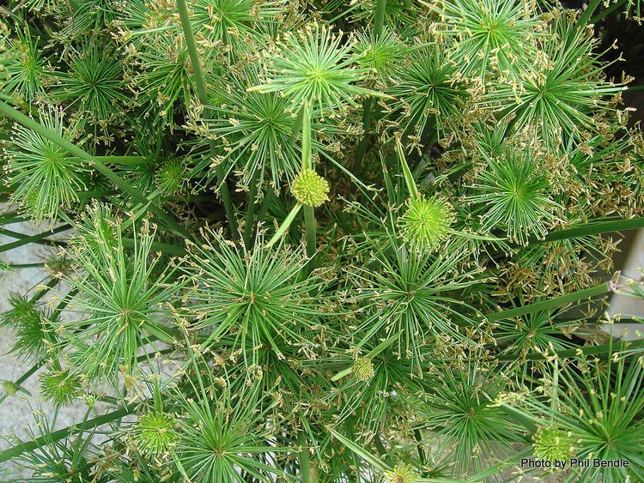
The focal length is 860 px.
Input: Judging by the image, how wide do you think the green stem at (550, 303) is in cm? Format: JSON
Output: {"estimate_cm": 0.7}
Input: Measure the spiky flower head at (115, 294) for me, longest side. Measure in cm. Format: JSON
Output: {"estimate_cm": 13.7}
